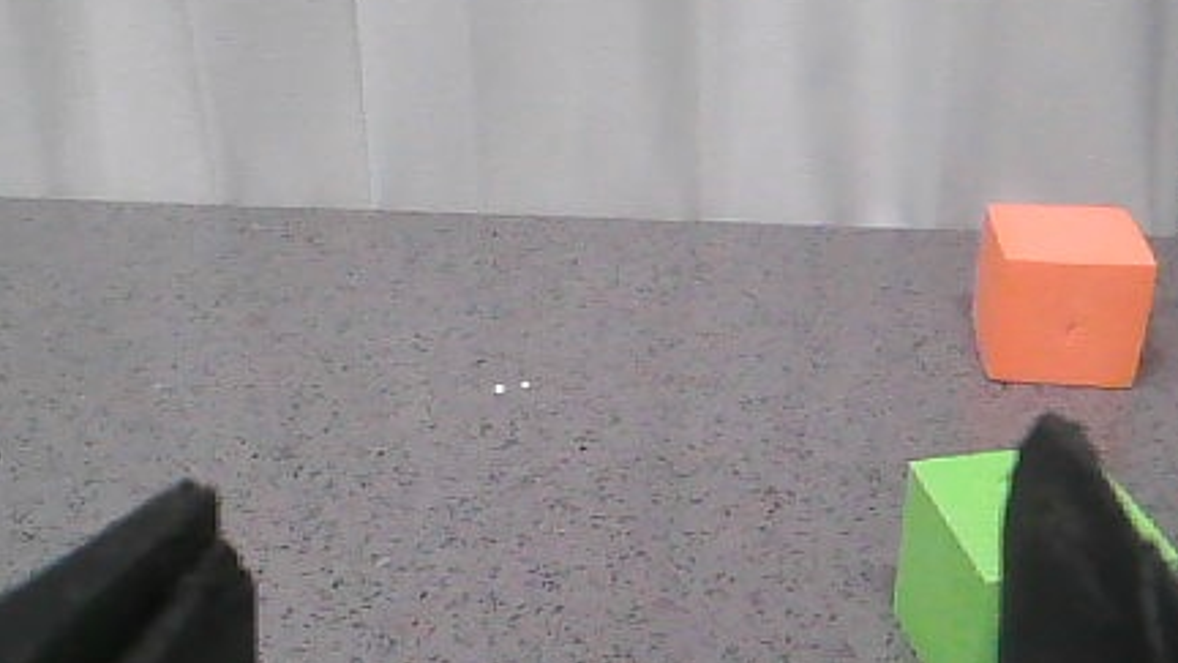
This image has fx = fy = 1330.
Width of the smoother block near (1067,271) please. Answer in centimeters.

7.2

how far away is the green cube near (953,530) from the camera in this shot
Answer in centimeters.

39.7

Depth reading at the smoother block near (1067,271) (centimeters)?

55.9

